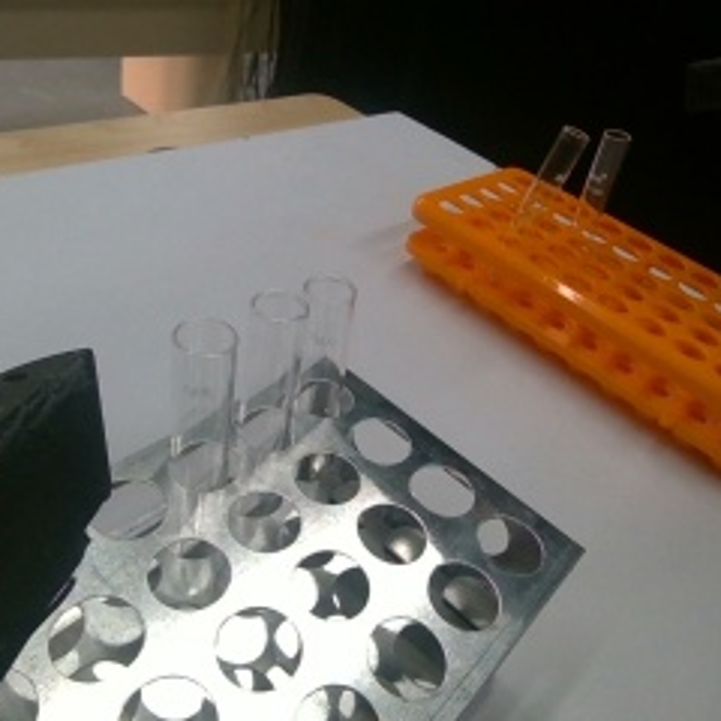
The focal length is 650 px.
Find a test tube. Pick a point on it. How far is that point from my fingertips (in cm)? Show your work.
Where the fingertips would meet: at (415, 372), depth ≈ 11.2 cm
Test tube: at (328, 289), depth ≈ 18.2 cm
Ahead = object depth - fingertip depth = 18.2 - 11.2 = 7.0 cm
Right of the fingertips ≈ -1.8 cm
Down from the fingertips ≈ -2.2 cm
Total distance = √(ahead² + right² + down²) = √(7.0² + (-1.8)² + (-2.2)²) = 7.6 cm
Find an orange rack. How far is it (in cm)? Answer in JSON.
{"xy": [656, 325], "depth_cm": 34.3}
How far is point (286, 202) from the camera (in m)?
0.458
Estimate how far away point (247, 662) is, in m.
0.139
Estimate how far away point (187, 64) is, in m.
1.852
